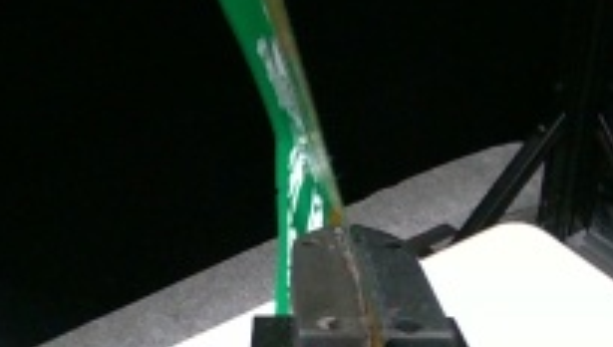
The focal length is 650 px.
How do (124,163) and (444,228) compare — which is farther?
(444,228)

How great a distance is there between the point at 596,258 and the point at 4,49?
1.18 meters

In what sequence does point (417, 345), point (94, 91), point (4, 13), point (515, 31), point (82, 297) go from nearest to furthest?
1. point (417, 345)
2. point (4, 13)
3. point (94, 91)
4. point (82, 297)
5. point (515, 31)

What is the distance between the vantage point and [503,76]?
1.37 meters

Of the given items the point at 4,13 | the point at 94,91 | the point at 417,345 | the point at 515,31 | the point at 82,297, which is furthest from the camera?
the point at 515,31

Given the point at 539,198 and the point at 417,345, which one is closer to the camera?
the point at 417,345

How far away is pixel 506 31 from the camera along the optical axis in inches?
51.66

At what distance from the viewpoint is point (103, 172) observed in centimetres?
103.2

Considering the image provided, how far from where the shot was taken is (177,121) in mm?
1061

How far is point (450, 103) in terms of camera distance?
1.33 m

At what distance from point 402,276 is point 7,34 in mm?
900

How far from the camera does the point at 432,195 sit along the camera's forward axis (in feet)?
4.86

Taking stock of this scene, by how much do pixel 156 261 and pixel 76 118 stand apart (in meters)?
0.33

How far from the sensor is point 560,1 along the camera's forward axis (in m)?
1.35

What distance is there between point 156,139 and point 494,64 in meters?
0.70

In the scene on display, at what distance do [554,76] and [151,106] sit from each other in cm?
74.9

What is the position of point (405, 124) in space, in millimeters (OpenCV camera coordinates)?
(192, -94, 1295)

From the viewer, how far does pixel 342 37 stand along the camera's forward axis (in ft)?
3.72

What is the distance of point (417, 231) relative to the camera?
139.7 cm

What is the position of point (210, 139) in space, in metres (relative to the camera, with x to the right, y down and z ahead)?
(-0.163, -0.057, 1.109)

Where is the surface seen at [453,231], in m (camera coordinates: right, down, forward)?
(0.307, 0.125, 1.378)

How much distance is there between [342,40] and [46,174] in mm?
534

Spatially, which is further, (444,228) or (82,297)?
(444,228)
